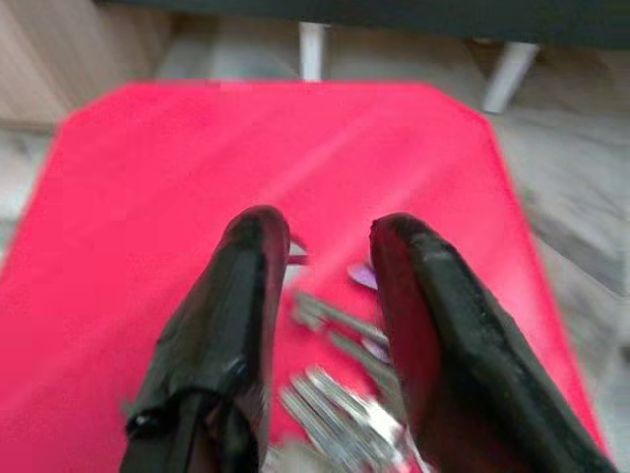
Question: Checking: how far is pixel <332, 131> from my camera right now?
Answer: 22.3 cm

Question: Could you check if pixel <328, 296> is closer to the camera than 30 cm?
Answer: yes

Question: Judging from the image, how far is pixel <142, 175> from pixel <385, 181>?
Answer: 12.6 cm

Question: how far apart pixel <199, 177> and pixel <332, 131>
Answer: 7.7 cm

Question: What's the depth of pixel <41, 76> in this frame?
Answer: 61.4 cm

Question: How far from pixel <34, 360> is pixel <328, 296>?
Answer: 11.8 cm

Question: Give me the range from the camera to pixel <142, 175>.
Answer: 20.6 cm

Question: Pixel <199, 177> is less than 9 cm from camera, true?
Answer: no

